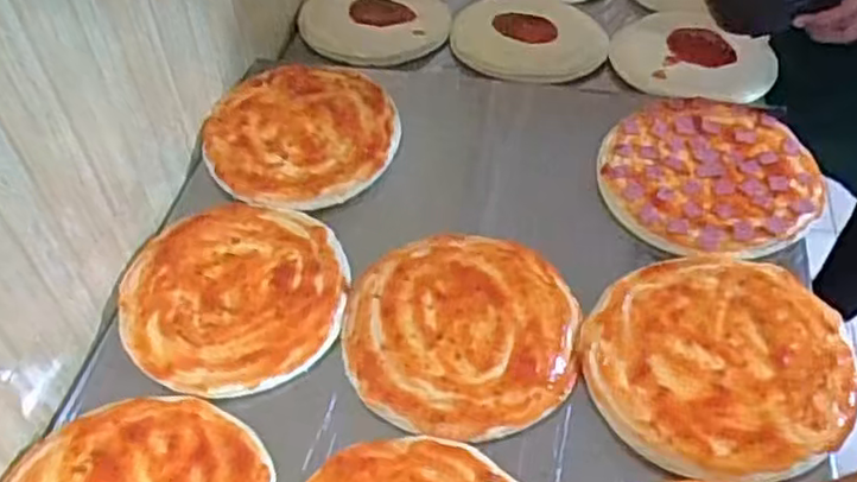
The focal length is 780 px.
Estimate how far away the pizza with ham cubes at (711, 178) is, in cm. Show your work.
Opposite edges: (596, 178), (824, 178)
Real size ~ 22.1 cm
Apparent size = 824 - 596 = 228 px
Distance = focal length * real size / apparent size = 780 * 22.1 / 228 = 75.6 cm
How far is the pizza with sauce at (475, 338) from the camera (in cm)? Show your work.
Opposite edges: (341, 338), (575, 338)
Real size ~ 19.8 cm
Apparent size = 575 - 341 = 234 px
Distance = focal length * real size / apparent size = 780 * 19.8 / 234 = 66.0 cm
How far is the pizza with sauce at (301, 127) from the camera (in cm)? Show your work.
Opposite edges: (200, 136), (400, 136)
Real size ~ 20.8 cm
Apparent size = 400 - 200 = 200 px
Distance = focal length * real size / apparent size = 780 * 20.8 / 200 = 81.1 cm
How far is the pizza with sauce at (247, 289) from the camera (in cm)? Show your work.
Opposite edges: (117, 300), (346, 300)
Real size ~ 20.1 cm
Apparent size = 346 - 117 = 229 px
Distance = focal length * real size / apparent size = 780 * 20.1 / 229 = 68.5 cm
